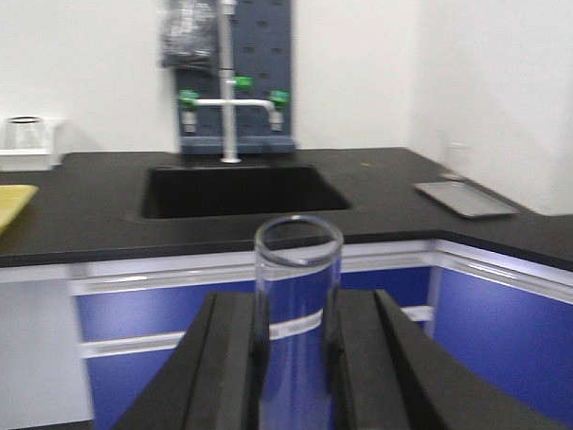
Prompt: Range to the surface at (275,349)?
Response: 10 cm

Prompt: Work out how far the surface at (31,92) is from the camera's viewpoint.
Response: 143 cm

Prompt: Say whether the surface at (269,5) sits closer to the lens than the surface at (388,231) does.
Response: nope

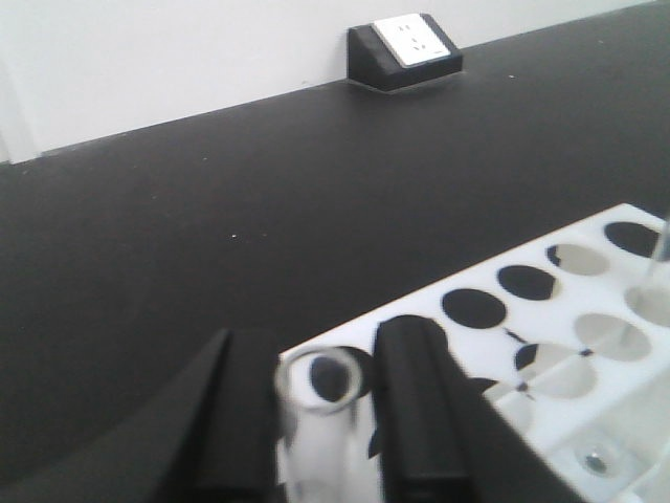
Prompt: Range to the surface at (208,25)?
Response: 61 cm

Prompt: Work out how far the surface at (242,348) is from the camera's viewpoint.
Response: 10 cm

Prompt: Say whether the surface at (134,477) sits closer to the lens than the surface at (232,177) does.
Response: yep

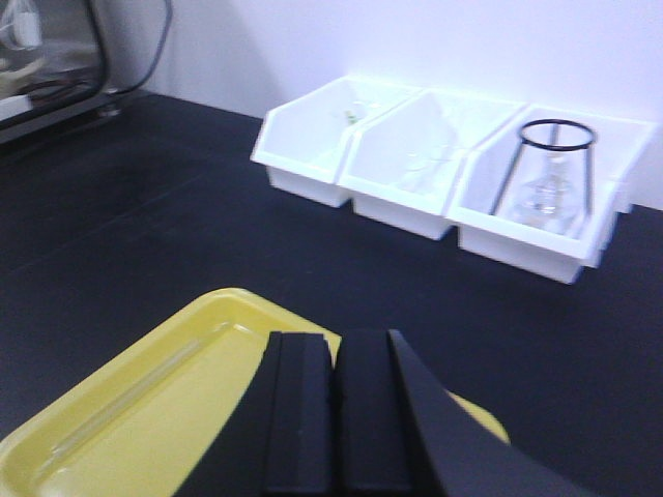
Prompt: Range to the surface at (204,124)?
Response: 106 cm

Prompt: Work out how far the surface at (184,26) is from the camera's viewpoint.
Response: 107 cm

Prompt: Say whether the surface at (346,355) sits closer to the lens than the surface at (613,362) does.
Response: yep

